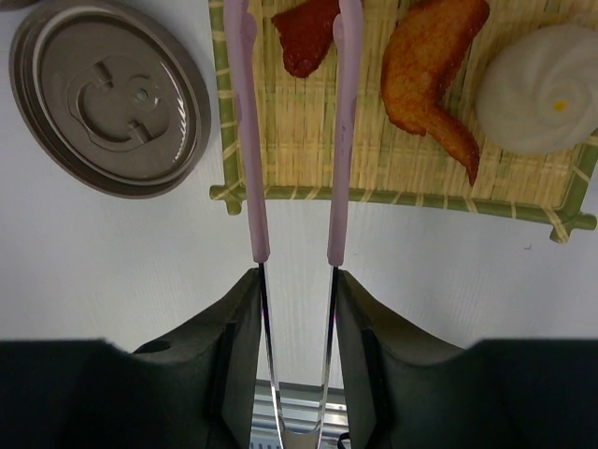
Input: From where this photo was taken, how far away is the point at (505,87)?
[1] 166 mm [2] 272 mm [3] 444 mm [4] 724 mm
Output: 1
Input: Tell me whether the point at (540,55) is closer to the camera than the point at (563,183).
[1] Yes [2] No
Output: 1
Input: What distance separates the point at (61,117) from the camera?
[1] 1100 mm [2] 505 mm [3] 232 mm
Output: 3
Input: Any idea how far the point at (61,117) is from the point at (284,155)?
[1] 45 mm [2] 81 mm [3] 147 mm
Output: 3
Input: How long would a straight line from the point at (563,183) to the point at (163,287) be?
[1] 105 mm [2] 179 mm [3] 303 mm [4] 62 mm
Output: 3
Input: How far off is the point at (505,87) from the point at (6,189)?
[1] 345 mm [2] 167 mm
Output: 1
Input: What's the depth to the point at (284,155)?
[1] 137 mm [2] 224 mm
Output: 2
